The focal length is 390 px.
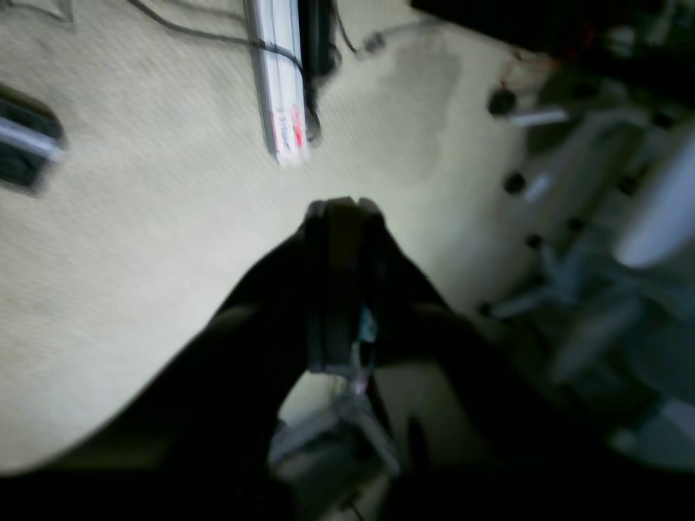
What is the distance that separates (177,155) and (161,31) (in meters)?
0.19

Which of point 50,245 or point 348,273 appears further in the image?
point 50,245

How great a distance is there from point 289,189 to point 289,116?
0.17 meters

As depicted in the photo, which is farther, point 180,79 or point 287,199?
point 287,199

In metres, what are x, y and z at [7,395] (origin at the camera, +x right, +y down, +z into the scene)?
(-0.681, 0.269, 0.754)

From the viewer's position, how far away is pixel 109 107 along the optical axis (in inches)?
22.39

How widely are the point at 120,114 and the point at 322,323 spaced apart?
2.093 ft

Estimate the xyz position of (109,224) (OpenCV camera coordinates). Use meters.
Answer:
(-0.417, -0.064, 0.670)

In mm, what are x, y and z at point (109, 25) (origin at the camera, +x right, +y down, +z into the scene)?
(-322, -317, 515)

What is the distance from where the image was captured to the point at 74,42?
50.5 centimetres

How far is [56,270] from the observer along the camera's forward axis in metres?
0.66

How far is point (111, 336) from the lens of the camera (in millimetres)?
812

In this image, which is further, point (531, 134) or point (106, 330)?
point (531, 134)

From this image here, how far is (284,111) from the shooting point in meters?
0.71

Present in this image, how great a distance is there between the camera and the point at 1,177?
524mm

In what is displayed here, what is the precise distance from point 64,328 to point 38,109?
1.375ft

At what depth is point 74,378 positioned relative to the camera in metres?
0.82

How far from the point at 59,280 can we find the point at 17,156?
0.798ft

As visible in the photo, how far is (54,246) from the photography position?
2.090 ft

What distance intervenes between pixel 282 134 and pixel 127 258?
37.4 centimetres

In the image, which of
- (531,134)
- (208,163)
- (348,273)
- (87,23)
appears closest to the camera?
(348,273)

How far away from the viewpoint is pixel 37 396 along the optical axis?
2.608ft

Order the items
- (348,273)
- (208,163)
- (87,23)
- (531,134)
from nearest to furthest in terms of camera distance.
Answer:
(348,273) < (87,23) < (208,163) < (531,134)
